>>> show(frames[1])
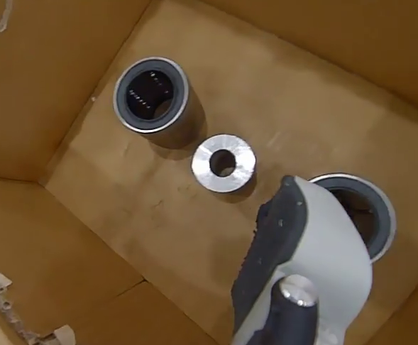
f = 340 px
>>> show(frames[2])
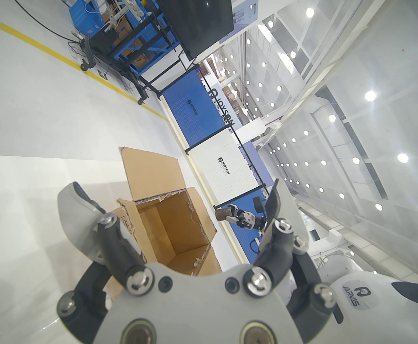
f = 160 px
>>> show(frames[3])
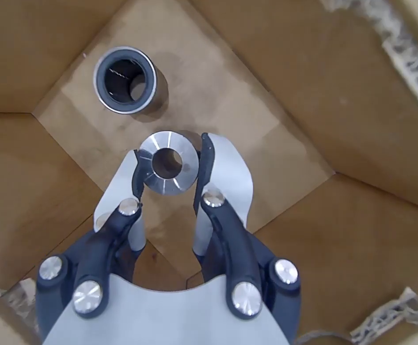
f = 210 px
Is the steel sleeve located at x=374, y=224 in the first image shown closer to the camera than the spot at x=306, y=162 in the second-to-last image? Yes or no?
yes
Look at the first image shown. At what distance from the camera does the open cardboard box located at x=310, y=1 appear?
216 millimeters
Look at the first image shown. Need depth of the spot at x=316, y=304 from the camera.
80 millimeters
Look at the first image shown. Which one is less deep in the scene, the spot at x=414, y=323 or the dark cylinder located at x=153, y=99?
the spot at x=414, y=323
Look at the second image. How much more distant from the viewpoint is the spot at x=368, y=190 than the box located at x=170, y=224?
4020 millimeters
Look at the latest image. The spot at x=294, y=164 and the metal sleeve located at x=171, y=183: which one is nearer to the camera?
the metal sleeve located at x=171, y=183
